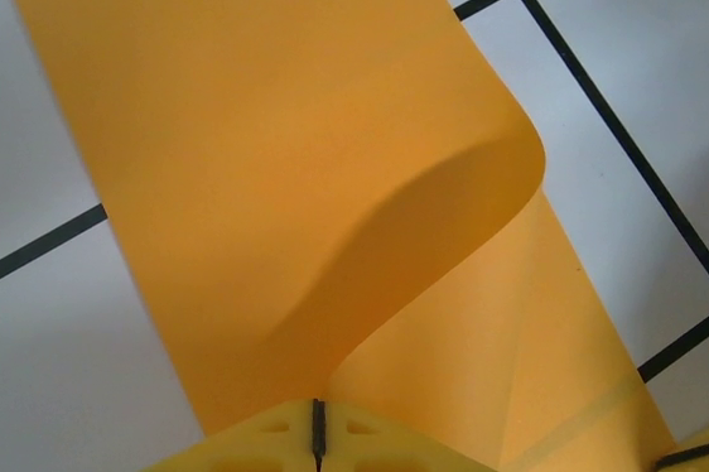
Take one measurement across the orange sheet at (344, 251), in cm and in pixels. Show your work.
Real span ≈ 10.1 cm
Edges: (161, 334), (542, 164)
Apparent span = √((542 - 161)² + (334 - 164)²) = 417 px
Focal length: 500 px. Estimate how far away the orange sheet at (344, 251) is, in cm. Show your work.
Distance from the camera = focal length × real span / apparent span = 500 × 10.1 / 417 = 12.1 cm
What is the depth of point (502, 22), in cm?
13.0
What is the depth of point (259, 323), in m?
0.11
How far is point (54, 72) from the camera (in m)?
0.12
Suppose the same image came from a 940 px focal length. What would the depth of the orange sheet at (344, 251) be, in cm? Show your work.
Distance from the camera = focal length × real span / apparent span = 940 × 10.1 / 417 = 22.8 cm
